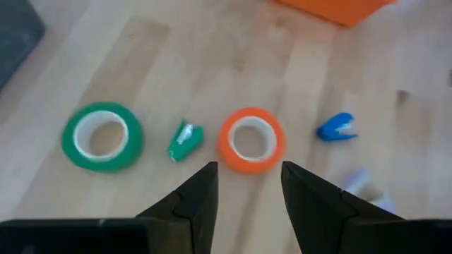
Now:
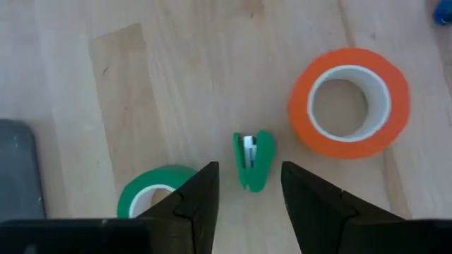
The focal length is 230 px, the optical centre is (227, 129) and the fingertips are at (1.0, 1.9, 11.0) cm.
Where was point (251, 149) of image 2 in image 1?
[188, 133]
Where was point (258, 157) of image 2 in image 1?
[189, 141]
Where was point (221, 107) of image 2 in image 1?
[184, 101]
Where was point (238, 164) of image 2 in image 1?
[173, 137]
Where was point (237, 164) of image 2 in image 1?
[173, 136]
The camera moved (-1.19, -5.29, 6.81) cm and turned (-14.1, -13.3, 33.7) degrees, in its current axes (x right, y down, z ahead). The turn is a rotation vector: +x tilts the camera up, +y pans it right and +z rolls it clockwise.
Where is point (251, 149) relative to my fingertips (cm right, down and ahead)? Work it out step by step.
Match in image 1: (188, 133)
Lens distortion: small
Without the rotation = (188, 133) rotated by (14.1, 13.3, -33.7) degrees = (231, 85)
Disparity in y = 85 − 149 = -64 px
Pixels from centre = 85 − 129 = -44 px
Depth = (focal length × move down − pixels from centre × move ahead) / disparity = (230 × (-5.29) − (-44) × 6.81) / (-64) = (-1216.7 − (-299.64)) / (-64) = -917.06 / (-64) = 14.3 cm
Right of the camera = (x − centre x) × depth / focal length = (251 − 227) × 14.3 / 230 = 1.5 cm
Down from the camera = (y − centre y) × depth / focal length = (149 − 129) × 14.3 / 230 = 1.2 cm
From the fingertips = (right, down, depth) − fingertips = (1.5, 1.2, 14.3) − (1.0, 1.9, 11.0) = (0.5, -0.7, 3.3) cm
Between the fingers? no
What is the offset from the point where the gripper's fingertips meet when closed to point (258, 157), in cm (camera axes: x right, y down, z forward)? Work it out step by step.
Match in image 1: (189, 141)
Lens distortion: small
Without the rotation = (189, 141) rotated by (14.1, 13.3, -33.7) degrees = (237, 91)
Disparity in y = 91 − 157 = -66 px
Pixels from centre = 91 − 129 = -38 px
Depth = (focal length × move down − pixels from centre × move ahead) / disparity = (230 × (-5.29) − (-38) × 6.81) / (-66) = (-1216.7 − (-258.78)) / (-66) = -957.92 / (-66) = 14.5 cm
Right of the camera = (x − centre x) × depth / focal length = (258 − 227) × 14.5 / 230 = 2.0 cm
Down from the camera = (y − centre y) × depth / focal length = (157 − 129) × 14.5 / 230 = 1.8 cm
From the fingertips = (right, down, depth) − fingertips = (2.0, 1.8, 14.5) − (1.0, 1.9, 11.0) = (1.0, -0.1, 3.5) cm
Between the fingers? no
